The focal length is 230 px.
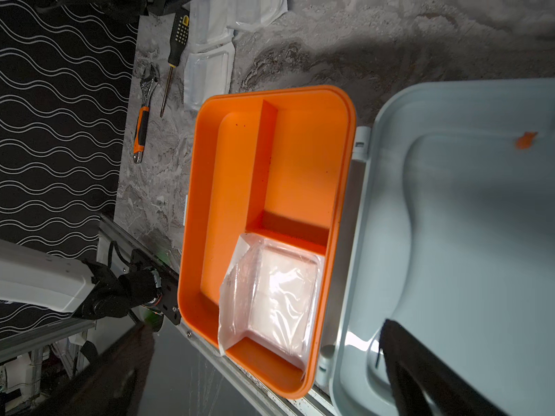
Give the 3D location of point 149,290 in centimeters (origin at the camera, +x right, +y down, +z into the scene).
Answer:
(-25.4, 15.2, 45.4)

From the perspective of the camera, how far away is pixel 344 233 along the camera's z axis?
6.58 inches

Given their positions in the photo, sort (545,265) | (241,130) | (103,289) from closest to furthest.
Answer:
(545,265), (241,130), (103,289)

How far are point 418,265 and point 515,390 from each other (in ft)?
0.266

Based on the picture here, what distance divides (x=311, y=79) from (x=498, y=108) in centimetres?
21.0

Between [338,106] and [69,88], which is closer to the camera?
[338,106]

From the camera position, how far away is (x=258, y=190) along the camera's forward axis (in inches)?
8.33

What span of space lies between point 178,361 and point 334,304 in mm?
430

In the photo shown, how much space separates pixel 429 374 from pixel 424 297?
0.361 ft

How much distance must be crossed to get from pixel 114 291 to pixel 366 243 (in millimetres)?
431

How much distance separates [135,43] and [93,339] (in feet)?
2.555

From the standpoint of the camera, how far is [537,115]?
0.432 ft

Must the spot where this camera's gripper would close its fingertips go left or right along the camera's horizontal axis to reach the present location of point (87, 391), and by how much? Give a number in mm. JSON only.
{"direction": "left", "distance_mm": 49}

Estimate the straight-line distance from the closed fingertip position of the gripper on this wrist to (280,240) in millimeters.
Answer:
103

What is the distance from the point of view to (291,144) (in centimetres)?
20.2

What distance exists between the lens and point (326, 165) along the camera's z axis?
7.32 inches

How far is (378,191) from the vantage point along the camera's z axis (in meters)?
0.164

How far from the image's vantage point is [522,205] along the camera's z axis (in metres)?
0.143

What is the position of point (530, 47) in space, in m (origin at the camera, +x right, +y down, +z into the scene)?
(0.213, -0.126, 0.202)

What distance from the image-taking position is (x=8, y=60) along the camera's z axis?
439 mm

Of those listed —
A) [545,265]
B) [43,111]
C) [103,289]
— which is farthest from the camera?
[43,111]

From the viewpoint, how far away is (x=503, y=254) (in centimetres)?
14.8

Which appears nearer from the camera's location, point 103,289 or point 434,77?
point 434,77

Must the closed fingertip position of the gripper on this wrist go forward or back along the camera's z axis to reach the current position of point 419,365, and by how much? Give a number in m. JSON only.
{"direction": "back", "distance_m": 0.021}

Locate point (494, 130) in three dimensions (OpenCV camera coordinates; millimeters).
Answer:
(130, -44, 144)

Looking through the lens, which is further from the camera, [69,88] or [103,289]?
[69,88]

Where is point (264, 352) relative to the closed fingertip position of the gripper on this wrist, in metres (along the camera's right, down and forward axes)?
(-0.010, 0.072, 0.115)
